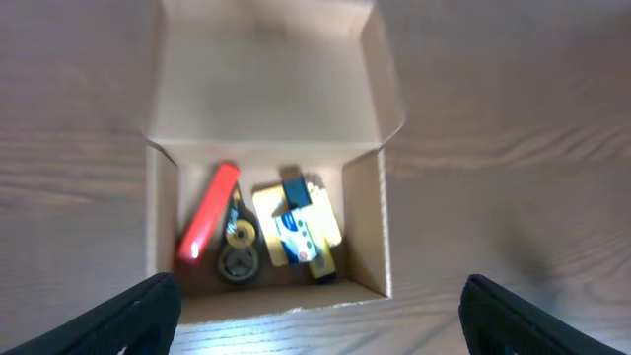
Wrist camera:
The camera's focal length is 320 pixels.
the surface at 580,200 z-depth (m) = 0.479
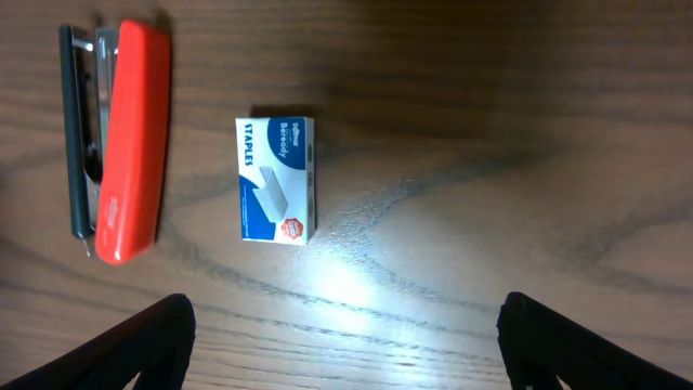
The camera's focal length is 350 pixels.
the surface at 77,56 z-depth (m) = 0.149
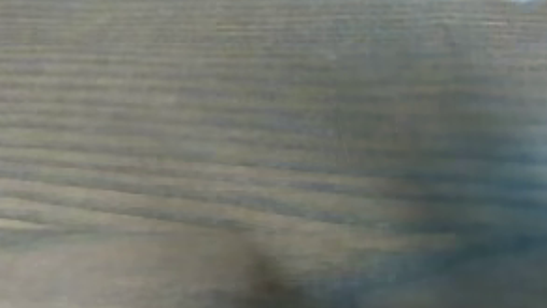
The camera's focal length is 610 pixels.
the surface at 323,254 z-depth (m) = 0.184
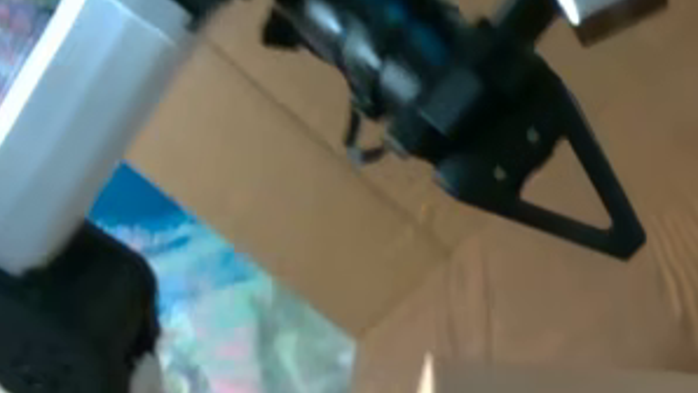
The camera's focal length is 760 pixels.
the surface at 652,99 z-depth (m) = 0.845
